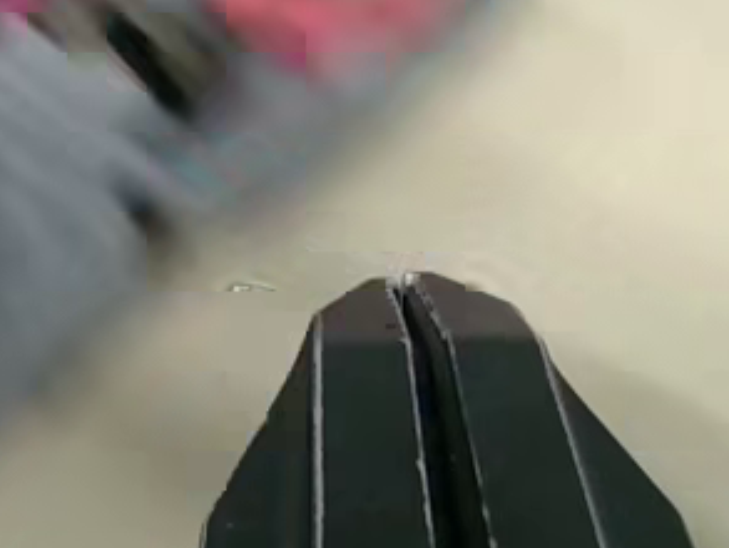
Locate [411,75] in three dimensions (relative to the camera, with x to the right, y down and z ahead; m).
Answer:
(0.011, -0.048, 0.233)

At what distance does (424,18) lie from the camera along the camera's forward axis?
245 mm

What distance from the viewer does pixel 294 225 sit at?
204 millimetres

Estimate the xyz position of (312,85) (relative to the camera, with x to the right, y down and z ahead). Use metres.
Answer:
(-0.013, -0.044, 0.228)

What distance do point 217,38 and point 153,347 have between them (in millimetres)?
89

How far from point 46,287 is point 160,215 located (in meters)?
0.03

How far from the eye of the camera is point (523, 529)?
0.06 metres

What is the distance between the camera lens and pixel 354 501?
6.3 centimetres

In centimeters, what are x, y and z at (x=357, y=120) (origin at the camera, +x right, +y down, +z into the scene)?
(-0.2, -3.5, 22.3)

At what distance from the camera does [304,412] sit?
2.81 inches

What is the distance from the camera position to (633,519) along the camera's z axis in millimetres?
64

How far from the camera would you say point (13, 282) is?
190mm

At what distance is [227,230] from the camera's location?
0.661 ft

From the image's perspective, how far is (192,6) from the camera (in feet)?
0.80
